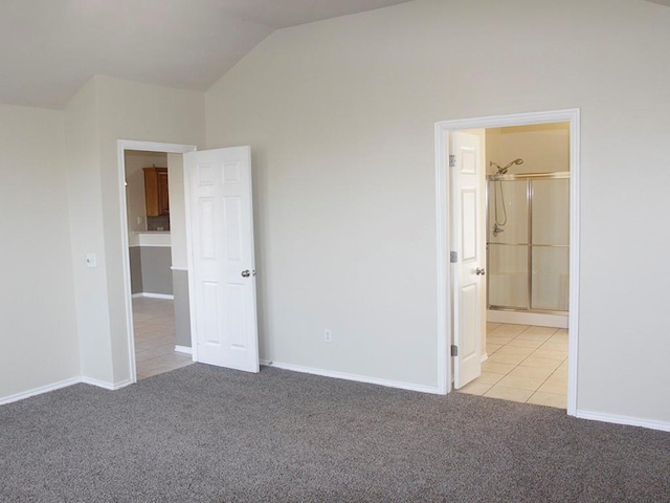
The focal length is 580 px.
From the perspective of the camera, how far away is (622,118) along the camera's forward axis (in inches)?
143

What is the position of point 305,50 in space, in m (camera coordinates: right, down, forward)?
(-0.25, -1.69, 4.87)

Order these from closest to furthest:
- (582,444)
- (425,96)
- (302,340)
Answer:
1. (582,444)
2. (425,96)
3. (302,340)

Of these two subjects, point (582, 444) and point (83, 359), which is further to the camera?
point (83, 359)

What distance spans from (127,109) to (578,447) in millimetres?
4172

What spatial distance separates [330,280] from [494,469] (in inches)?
86.1

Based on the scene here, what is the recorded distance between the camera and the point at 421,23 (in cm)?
429

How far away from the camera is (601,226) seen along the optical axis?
375 centimetres

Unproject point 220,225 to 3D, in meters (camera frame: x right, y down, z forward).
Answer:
(-1.04, -0.23, 5.21)

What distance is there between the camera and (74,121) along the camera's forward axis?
4.75m

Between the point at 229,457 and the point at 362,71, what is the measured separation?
302 centimetres

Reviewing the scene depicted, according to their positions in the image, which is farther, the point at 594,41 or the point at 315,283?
the point at 315,283

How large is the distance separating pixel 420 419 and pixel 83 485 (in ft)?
6.98

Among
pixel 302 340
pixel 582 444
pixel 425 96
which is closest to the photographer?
pixel 582 444

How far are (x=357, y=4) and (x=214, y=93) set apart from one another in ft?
5.80

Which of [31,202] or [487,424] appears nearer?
[487,424]

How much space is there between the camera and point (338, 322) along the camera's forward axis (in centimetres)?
493

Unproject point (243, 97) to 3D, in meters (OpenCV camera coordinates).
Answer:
(-0.84, -1.40, 5.28)

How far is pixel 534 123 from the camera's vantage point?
155 inches

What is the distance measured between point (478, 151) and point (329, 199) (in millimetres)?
1307

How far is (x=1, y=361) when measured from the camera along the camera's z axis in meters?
4.50

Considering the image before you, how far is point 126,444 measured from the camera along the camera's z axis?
367 centimetres

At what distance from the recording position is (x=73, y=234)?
491 cm
